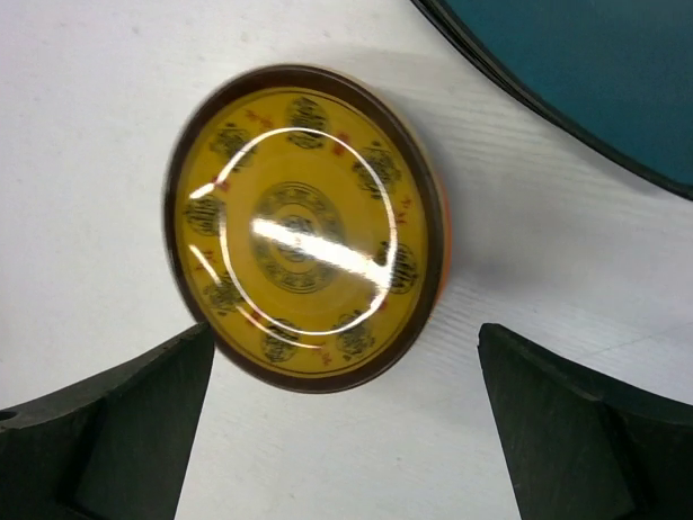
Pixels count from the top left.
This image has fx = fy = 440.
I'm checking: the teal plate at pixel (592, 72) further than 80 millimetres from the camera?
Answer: Yes.
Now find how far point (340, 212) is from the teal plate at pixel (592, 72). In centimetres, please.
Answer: Roughly 11.1 centimetres.
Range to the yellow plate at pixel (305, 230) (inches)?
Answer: Looks like 8.3 inches.
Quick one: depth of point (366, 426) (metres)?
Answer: About 0.254 metres from the camera.
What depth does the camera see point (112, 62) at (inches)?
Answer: Depth: 10.8 inches.
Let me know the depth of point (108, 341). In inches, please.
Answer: It's roughly 12.7 inches from the lens.
